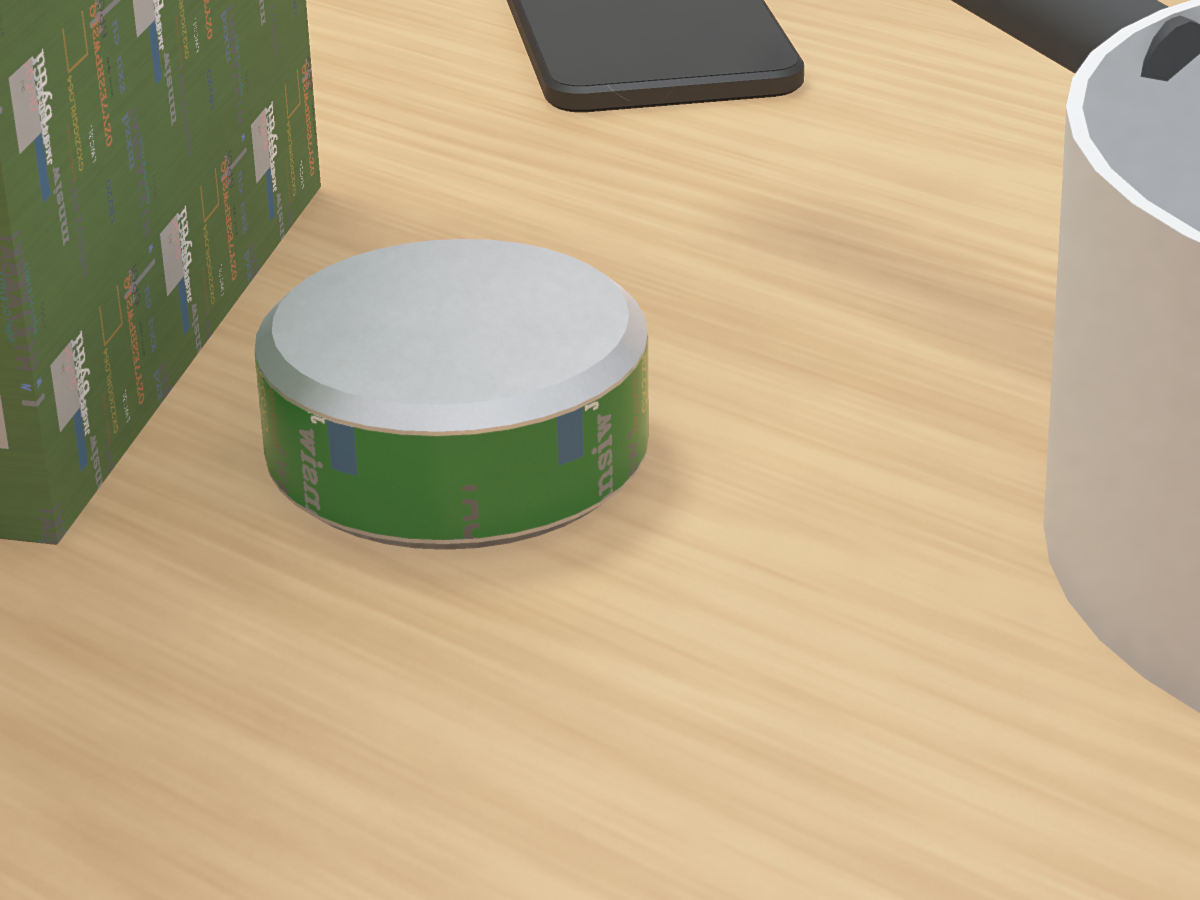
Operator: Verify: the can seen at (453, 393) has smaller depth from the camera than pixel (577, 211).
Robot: Yes
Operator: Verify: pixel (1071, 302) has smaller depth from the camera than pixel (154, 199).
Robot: Yes
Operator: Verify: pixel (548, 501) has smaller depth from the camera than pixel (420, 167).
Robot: Yes
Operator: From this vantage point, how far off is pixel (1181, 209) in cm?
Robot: 55.2 centimeters
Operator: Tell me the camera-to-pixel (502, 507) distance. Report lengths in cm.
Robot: 51.9 centimeters
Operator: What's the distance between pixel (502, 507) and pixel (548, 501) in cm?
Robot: 1.0 centimeters
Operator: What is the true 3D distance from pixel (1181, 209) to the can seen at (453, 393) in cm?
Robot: 16.8 centimeters
